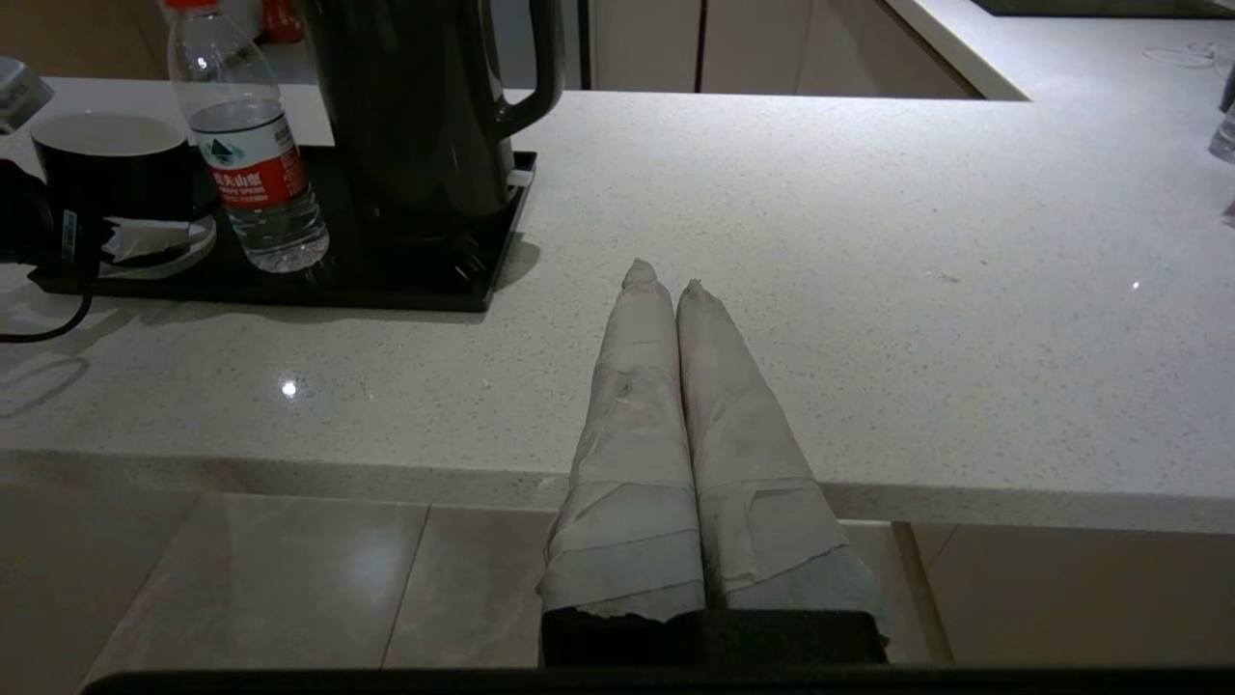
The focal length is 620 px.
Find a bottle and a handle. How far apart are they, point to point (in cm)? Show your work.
Bottle: pixel (220, 73), depth ≈ 40.0 cm
Handle: pixel (521, 114), depth ≈ 47.8 cm
Difference in the image plane ≈ 18.6 cm
Depth difference = 47.8 - 40.0 = 7.8 cm
Total distance = √(difference in the image plane² + depth difference²) = √(18.6² + 7.8²) = 20.2 cm
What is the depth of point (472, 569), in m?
1.168
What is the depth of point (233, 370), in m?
0.388
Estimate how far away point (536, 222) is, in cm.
53.4
